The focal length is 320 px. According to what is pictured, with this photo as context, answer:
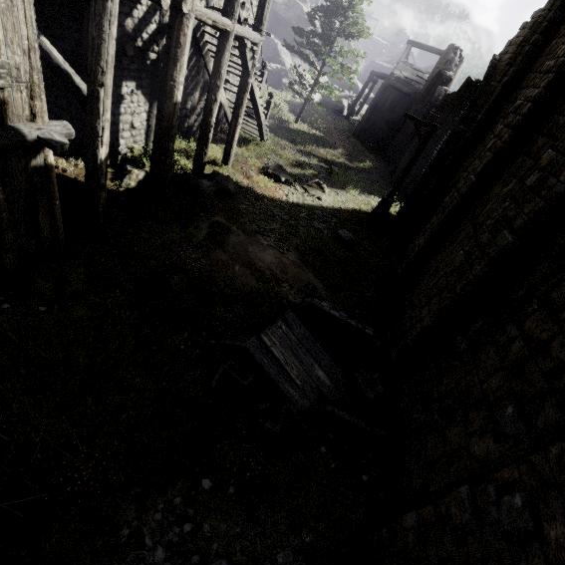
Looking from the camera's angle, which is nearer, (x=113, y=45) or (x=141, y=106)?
(x=113, y=45)

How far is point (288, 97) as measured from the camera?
2804 centimetres

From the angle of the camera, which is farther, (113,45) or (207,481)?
(113,45)

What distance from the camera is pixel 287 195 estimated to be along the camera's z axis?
1429cm

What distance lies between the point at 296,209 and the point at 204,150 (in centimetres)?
443

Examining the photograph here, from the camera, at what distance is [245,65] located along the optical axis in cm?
1139

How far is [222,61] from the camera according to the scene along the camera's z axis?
9.64 m

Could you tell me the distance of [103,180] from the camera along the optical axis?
7447mm

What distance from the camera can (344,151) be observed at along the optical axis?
22781 mm

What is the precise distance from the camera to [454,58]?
2117 cm

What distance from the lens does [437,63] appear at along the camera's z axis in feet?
76.4

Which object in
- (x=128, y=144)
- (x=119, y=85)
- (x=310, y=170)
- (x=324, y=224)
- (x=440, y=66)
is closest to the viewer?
(x=119, y=85)

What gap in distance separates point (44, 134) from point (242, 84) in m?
8.70

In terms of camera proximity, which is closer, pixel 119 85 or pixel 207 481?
pixel 207 481

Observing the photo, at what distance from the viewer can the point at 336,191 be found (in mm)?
17015

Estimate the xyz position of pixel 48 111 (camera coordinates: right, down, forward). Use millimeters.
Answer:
(-6844, -5057, 9423)

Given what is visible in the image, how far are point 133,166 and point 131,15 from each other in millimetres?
3963

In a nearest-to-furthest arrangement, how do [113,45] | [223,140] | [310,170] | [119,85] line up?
1. [113,45]
2. [119,85]
3. [223,140]
4. [310,170]

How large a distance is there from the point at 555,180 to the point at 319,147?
18.1m

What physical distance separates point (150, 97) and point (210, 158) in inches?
137

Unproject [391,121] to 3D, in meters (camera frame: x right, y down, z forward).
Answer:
(9.37, -13.99, 27.30)

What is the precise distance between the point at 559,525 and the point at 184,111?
49.3ft

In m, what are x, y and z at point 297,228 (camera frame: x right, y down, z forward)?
(0.61, -2.19, 12.64)
